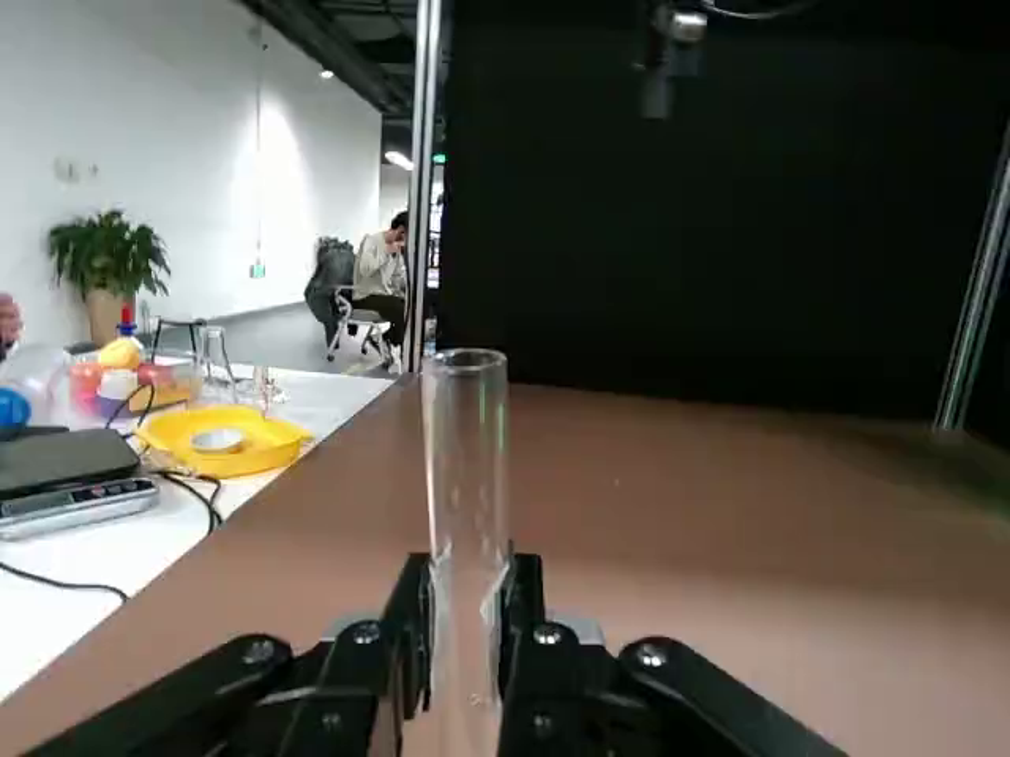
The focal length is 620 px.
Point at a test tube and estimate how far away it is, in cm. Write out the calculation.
Position in the image: (464, 382)
Edge pixels: (431, 553), (509, 552)
Apparent size = sqrt((509 - 431)**2 + (553 - 552)**2) = 78 px
True size ~ 1.7 cm
Distance from the camera = focal length * true size / apparent size = 620 * 1.7 / 78 = 13.5 cm
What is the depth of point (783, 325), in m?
1.291
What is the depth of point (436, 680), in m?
0.141
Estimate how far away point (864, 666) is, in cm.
47.5
